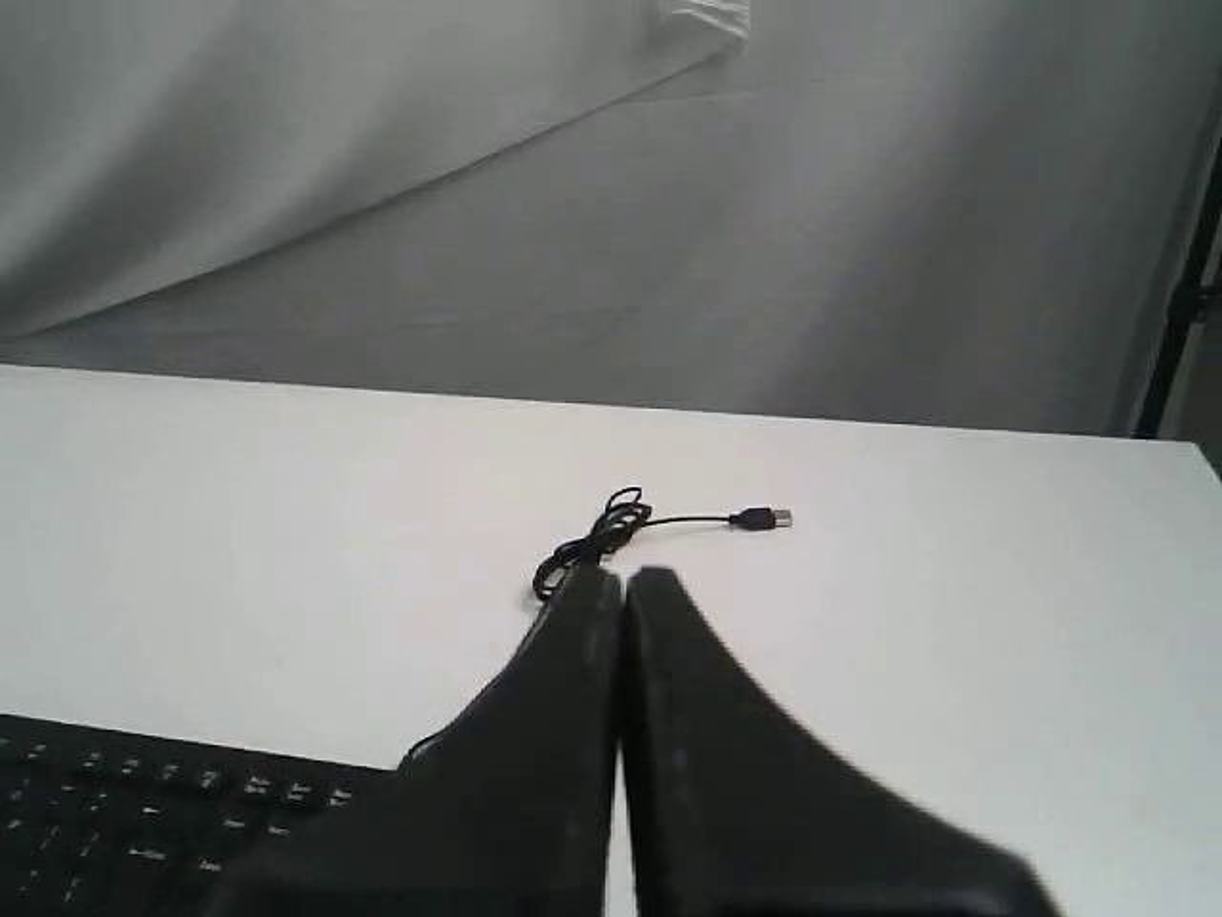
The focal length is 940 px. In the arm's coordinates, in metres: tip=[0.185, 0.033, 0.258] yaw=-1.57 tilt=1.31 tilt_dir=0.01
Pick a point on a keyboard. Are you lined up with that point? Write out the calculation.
Keyboard: pixel (121, 822)
Going straight down, the gripper lands: below the image
Gap right in the image ~ -0.209 m
Gap up in the image ~ 0.147 m
Image right, in the arm's axes = (cos(yaw), sin(yaw)) = (cos(-1.57), sin(-1.57)) = (0.001, -1.000)
Image up, in the arm's axes = (-sin(yaw), cos(yaw)) = (1.000, 0.001)
Move = gap right * image right + gap up * image up = -0.209 * (0.001, -1.000) + 0.147 * (1.000, 0.001) = (0.147, 0.209) m
Target = tip + move = (0.185, 0.033) + (0.147, 0.209) = (0.332, 0.242) m
Length of the move = sqrt(0.147**2 + 0.209**2) = 0.256 m
Lined up (within 0.02 m)? 0.256 >= 0.02, so no
